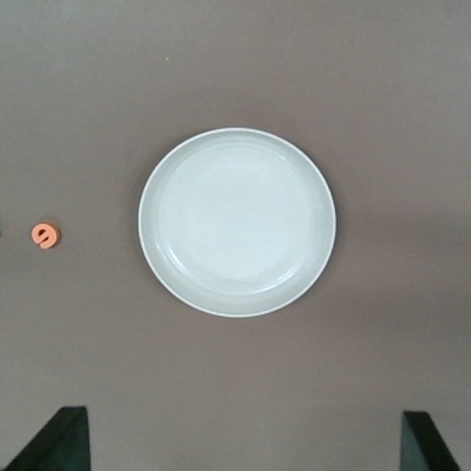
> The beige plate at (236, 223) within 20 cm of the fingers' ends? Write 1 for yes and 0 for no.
0
